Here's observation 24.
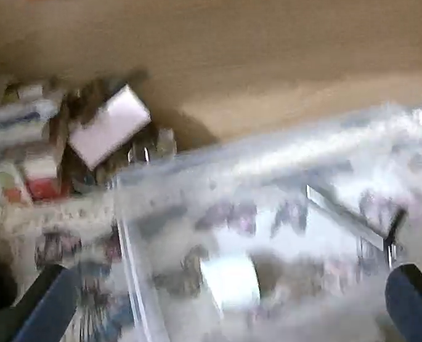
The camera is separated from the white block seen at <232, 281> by 23.5cm.
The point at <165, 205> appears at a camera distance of 34.3cm.
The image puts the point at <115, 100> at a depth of 31.7cm.
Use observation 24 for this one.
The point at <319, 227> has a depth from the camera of 30.9cm.
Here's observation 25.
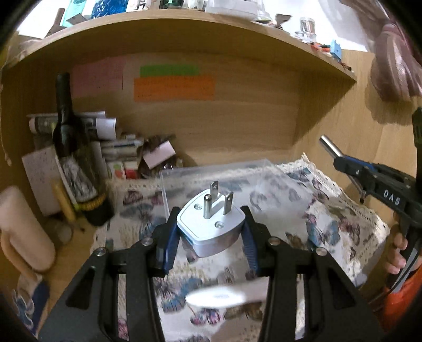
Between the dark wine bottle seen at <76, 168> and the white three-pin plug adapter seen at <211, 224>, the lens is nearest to the white three-pin plug adapter.
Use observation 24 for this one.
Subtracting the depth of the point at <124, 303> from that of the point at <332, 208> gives 5.9cm.
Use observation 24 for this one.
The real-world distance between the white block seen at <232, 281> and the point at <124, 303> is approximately 8.9cm.
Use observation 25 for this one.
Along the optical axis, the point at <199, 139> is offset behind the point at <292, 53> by 22.9cm.
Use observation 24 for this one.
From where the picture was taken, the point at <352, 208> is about 32.3cm away.
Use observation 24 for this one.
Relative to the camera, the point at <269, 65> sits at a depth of 40.9cm.
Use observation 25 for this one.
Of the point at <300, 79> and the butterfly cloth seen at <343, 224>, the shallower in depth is the butterfly cloth seen at <343, 224>.
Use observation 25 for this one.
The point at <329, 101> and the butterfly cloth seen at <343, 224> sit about 34.6cm from each other.
